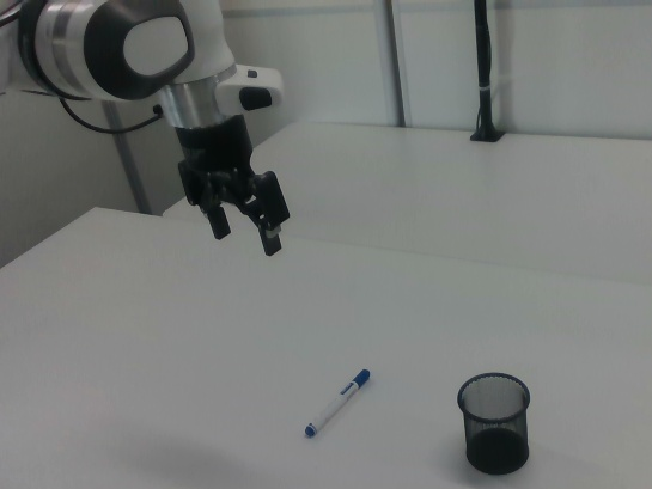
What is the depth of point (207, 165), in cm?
79.0
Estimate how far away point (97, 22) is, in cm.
62.8
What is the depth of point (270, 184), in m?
0.80
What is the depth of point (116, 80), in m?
0.65
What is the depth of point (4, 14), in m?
0.69
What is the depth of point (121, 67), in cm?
64.3
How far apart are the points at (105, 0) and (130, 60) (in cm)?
5.5
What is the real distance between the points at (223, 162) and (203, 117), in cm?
5.5
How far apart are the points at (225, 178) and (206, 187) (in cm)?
3.3
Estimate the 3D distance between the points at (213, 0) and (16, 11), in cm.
18.3
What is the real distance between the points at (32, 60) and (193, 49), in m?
0.15
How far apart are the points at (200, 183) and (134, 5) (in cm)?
26.8
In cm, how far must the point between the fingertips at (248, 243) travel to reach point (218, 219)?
5.0
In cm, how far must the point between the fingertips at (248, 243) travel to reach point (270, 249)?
5.1
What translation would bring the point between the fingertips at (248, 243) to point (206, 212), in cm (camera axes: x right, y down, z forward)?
-5.1, -3.8, -0.3
